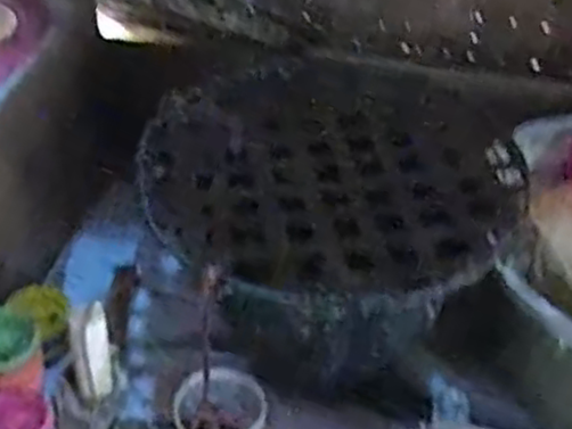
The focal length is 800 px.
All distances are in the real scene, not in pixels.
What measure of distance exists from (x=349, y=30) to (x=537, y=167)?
0.37 m

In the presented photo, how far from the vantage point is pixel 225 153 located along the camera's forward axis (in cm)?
76.3

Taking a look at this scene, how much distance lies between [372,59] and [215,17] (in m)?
0.34

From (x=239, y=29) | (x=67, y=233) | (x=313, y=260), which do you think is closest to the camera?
(x=313, y=260)

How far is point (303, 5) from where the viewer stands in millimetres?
1105

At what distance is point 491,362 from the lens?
0.82 meters

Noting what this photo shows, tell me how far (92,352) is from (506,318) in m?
0.41

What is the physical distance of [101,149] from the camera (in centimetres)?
98.9

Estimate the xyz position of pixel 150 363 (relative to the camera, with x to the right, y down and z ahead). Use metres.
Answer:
(-0.137, 0.152, 0.836)

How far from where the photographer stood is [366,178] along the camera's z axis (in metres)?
0.75

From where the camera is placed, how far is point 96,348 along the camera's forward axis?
2.424 ft

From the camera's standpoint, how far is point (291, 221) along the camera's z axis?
706mm

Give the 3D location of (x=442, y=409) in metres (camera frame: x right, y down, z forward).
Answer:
(0.148, 0.183, 0.756)

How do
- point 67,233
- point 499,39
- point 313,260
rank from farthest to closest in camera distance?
1. point 499,39
2. point 67,233
3. point 313,260

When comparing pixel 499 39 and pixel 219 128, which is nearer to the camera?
pixel 219 128

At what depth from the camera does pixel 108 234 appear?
0.94 metres

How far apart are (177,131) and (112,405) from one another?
266mm

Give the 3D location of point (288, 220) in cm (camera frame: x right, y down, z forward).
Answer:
(0.3, 0.5, 70.6)

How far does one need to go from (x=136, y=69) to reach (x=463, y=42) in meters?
0.45

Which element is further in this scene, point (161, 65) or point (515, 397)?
point (161, 65)

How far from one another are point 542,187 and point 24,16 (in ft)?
1.98

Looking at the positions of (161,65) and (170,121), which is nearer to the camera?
(170,121)

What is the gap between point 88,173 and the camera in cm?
98.2
